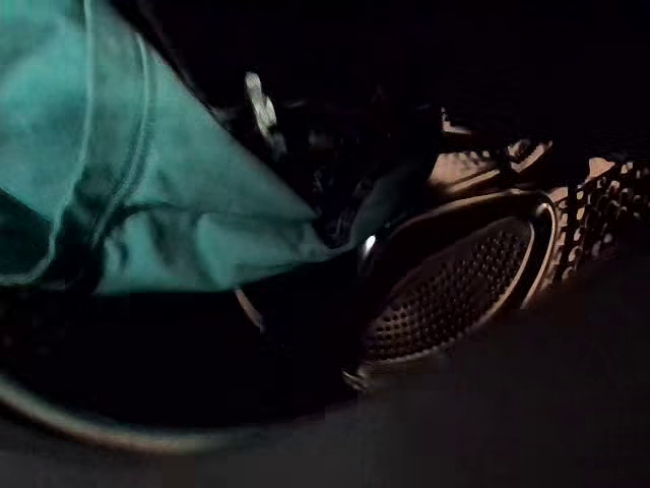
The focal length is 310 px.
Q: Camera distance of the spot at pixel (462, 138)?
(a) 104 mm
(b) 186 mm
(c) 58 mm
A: a
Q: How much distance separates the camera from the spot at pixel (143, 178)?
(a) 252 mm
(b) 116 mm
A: b
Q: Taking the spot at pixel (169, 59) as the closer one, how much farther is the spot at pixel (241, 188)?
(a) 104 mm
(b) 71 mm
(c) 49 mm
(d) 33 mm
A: c
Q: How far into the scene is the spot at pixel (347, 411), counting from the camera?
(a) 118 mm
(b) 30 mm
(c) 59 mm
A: a
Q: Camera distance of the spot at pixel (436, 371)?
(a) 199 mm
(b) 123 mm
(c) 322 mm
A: b
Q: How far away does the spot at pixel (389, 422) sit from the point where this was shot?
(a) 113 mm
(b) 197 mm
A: a
